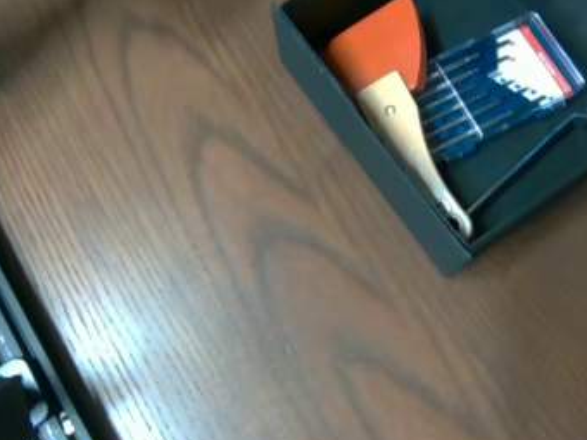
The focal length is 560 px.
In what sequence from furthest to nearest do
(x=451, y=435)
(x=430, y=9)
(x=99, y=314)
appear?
(x=430, y=9)
(x=99, y=314)
(x=451, y=435)

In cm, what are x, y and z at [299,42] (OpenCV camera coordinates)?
(0.4, -11.0, 34.8)

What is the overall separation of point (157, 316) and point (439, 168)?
0.734 ft

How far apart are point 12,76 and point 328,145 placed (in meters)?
0.260

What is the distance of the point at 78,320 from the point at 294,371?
0.513 ft

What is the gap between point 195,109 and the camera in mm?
428

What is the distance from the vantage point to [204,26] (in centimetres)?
44.6

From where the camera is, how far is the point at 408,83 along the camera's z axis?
0.378 metres

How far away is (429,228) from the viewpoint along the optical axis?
0.342 meters

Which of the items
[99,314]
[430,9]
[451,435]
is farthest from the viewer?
[430,9]

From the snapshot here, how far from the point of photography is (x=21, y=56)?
0.450m

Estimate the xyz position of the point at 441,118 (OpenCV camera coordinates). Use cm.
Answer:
(10.5, -7.2, 39.6)

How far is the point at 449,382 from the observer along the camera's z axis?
367 millimetres

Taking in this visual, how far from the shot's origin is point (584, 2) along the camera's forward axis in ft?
1.219

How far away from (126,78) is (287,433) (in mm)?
291

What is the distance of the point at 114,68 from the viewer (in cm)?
44.1

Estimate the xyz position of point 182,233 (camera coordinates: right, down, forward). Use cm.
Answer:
(-8.0, 1.0, 40.5)

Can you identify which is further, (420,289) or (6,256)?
(6,256)

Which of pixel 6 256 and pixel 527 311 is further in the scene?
pixel 6 256

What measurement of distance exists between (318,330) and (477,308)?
0.356 ft

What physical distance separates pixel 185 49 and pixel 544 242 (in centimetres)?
30.5

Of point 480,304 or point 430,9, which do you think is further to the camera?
point 430,9

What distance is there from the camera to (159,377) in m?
0.381
